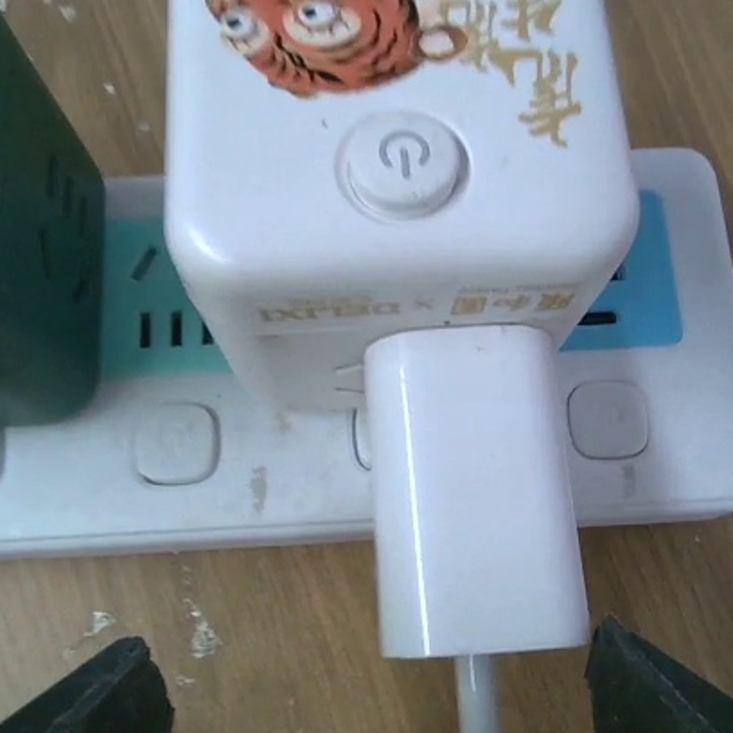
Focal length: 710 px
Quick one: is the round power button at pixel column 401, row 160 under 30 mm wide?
yes

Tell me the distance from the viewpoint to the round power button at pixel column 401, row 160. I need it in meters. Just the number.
0.079

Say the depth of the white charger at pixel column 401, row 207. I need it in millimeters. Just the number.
79

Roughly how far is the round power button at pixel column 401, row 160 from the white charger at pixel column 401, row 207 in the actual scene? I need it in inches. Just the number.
0.2

